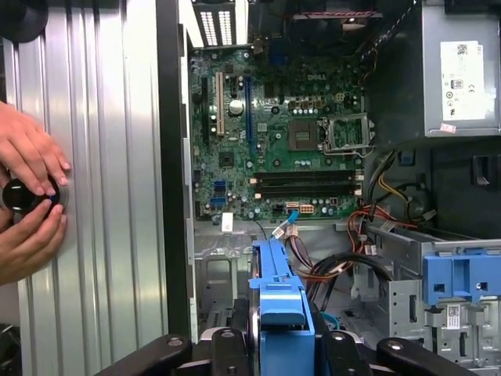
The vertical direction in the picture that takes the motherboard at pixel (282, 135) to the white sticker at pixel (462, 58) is up.
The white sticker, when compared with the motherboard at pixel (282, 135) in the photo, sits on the right.
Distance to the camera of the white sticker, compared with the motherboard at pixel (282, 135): closer.
